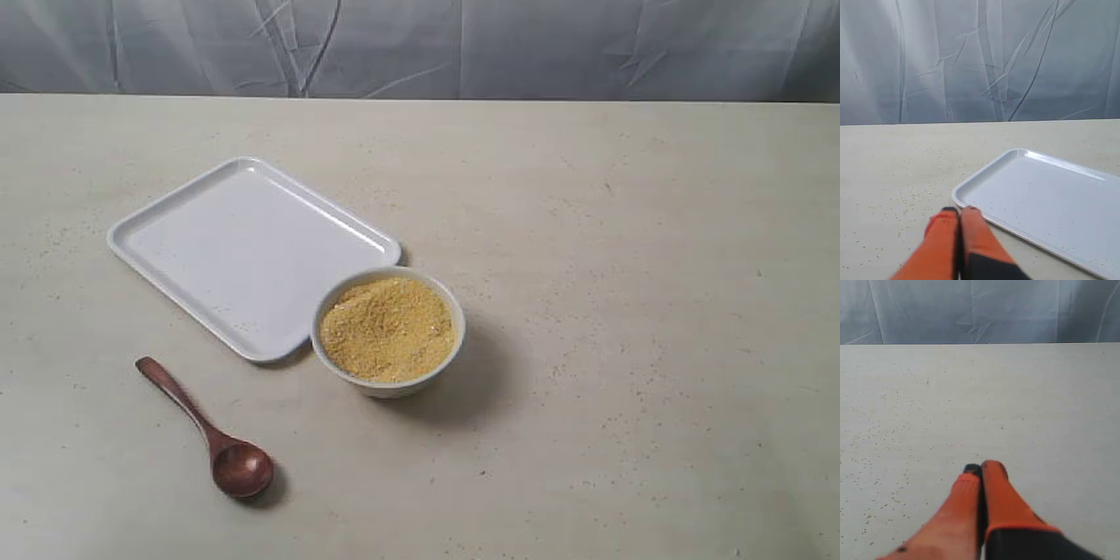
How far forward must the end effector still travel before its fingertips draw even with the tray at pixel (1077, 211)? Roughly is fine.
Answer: Approx. 0.26m.
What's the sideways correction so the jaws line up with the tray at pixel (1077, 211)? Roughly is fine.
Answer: Right 0.15m.
